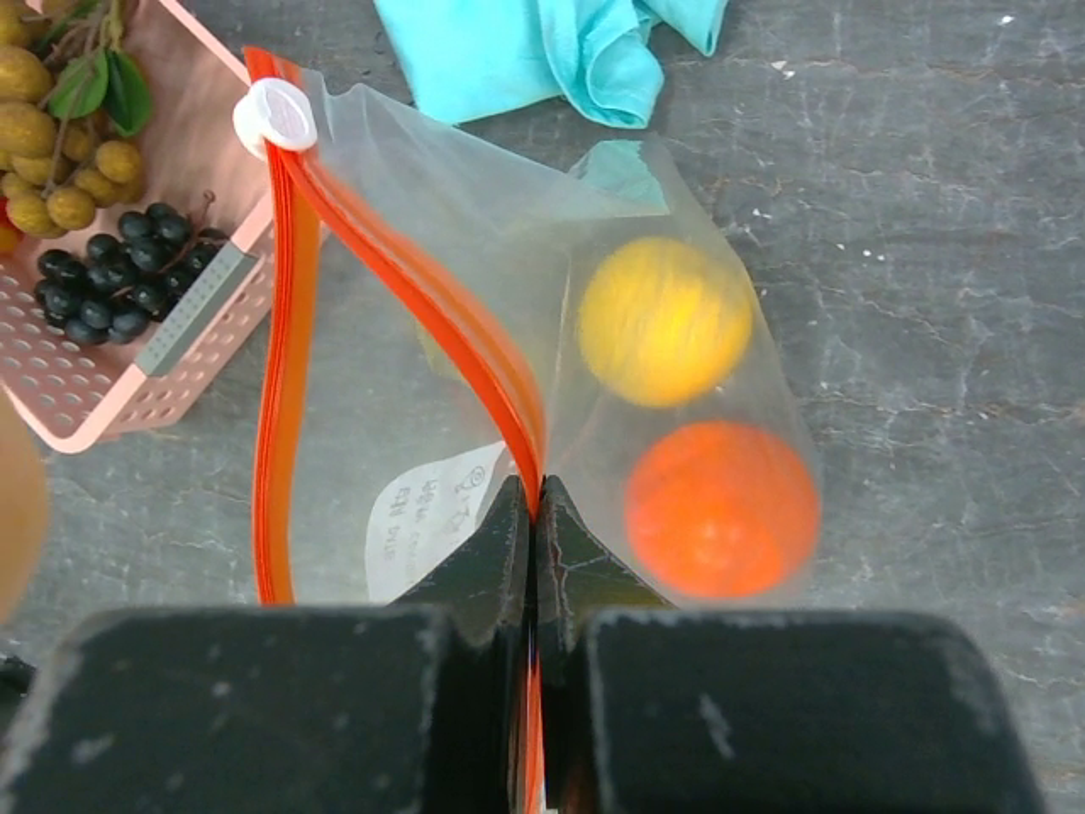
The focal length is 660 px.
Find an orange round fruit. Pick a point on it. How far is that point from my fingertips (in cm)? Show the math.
Where the fingertips would meet: at (534, 484), depth: about 14.9 cm
Orange round fruit: at (719, 507), depth: about 35.5 cm
Ahead = object depth - fingertip depth = 35.5 - 14.9 = 20.6 cm
Right of the fingertips: about 9.7 cm
Down from the fingertips: about 3.6 cm
Straight-line distance = sqrt(ahead^2 + right^2 + down^2) = sqrt(20.6^2 + 9.7^2 + 3.6^2) = 23.1 cm
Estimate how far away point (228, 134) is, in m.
0.400
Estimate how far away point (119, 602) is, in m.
0.422
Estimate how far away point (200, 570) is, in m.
0.412
